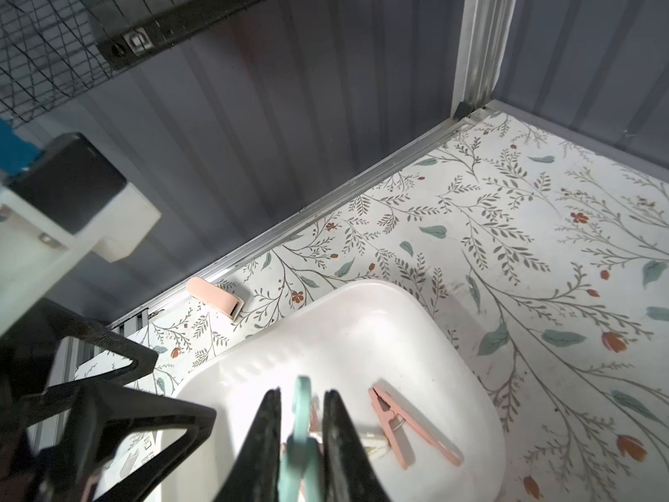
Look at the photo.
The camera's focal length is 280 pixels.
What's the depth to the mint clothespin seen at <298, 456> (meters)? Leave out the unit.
0.069
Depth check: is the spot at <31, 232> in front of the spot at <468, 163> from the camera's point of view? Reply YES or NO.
YES
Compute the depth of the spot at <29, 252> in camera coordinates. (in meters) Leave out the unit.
0.089
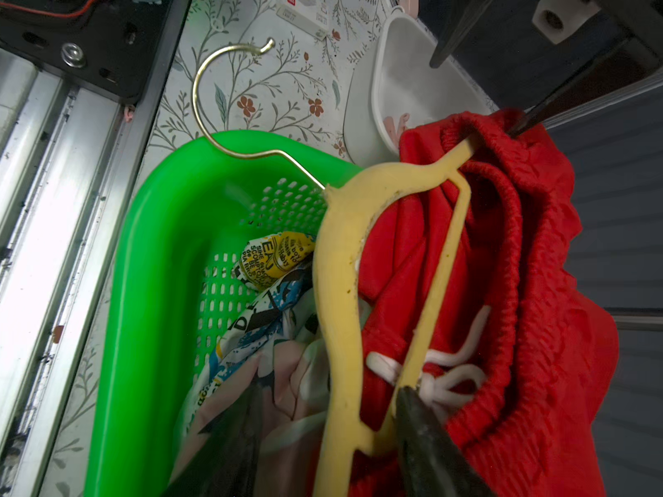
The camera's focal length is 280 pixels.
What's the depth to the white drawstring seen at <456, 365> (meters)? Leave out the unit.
0.114
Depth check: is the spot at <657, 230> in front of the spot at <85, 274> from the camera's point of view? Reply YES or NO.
NO
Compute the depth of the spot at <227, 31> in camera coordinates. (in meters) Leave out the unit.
0.240
